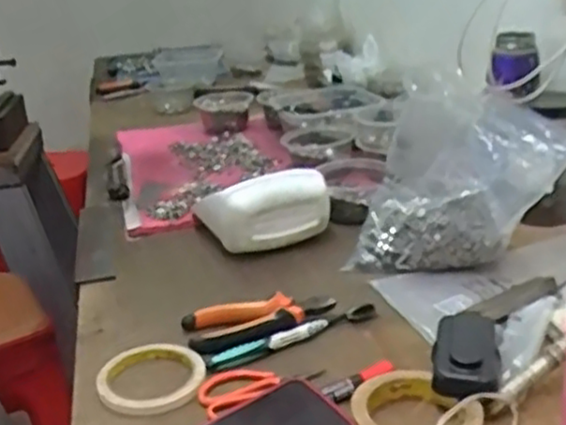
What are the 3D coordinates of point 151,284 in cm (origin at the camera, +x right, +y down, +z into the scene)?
(-14.7, 8.1, 80.3)

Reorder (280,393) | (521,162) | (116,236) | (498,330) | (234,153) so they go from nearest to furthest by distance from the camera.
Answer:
(280,393), (498,330), (521,162), (116,236), (234,153)

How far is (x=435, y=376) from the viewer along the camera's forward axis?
0.600 meters

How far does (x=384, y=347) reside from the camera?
0.701 metres

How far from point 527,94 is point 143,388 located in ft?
1.912

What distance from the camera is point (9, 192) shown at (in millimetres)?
1523

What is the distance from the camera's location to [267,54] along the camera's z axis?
6.073 ft

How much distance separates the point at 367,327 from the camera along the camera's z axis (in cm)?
72.6

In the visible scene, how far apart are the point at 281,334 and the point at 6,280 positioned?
0.884m

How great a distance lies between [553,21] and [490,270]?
1.110 feet

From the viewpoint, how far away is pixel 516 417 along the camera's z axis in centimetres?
58.8

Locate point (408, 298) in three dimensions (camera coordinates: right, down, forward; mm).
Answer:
(133, 92, 793)

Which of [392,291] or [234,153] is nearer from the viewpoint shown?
[392,291]

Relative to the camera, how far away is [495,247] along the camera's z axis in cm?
79.6

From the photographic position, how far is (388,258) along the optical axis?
830 mm

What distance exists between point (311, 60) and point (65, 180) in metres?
0.867

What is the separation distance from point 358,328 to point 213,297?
0.151 metres

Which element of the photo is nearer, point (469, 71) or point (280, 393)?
point (280, 393)

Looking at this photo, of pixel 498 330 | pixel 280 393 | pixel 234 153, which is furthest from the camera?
pixel 234 153

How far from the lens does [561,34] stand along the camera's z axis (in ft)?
3.029

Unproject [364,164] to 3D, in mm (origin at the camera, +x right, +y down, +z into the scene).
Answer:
(115, -67, 1034)

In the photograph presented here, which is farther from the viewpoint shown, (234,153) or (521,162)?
(234,153)

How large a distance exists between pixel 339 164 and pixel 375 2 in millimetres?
669
